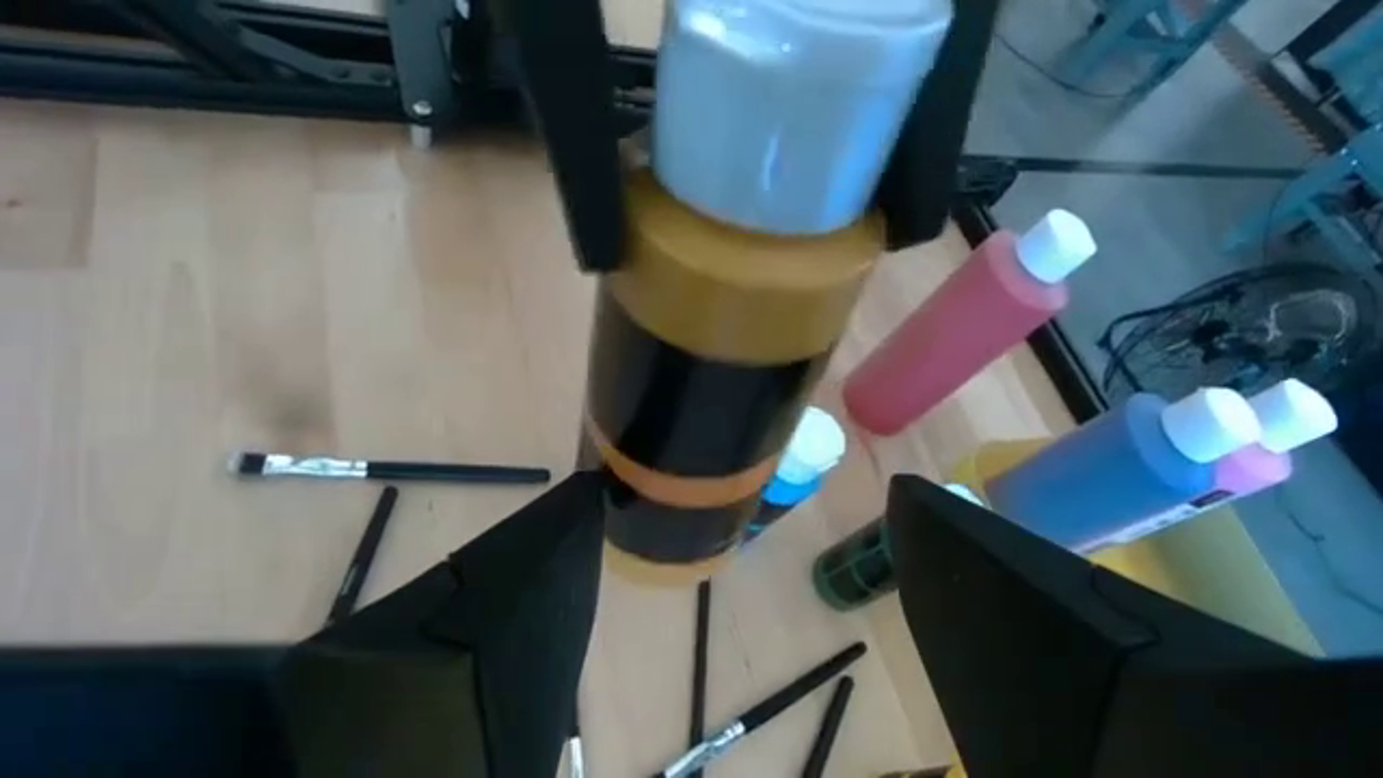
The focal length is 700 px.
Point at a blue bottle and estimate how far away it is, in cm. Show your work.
Location: (1126, 467)
Edge pixels: (1100, 415), (1150, 515)
Size in the image = √((1150 - 1100)² + (515 - 415)²) = 112 px
Physical size ≈ 4.9 cm
Depth = focal length · physical size / size in the image = 700 · 4.9 / 112 = 30.6 cm
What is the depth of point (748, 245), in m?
0.074
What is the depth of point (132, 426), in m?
0.290
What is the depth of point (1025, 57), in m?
2.943
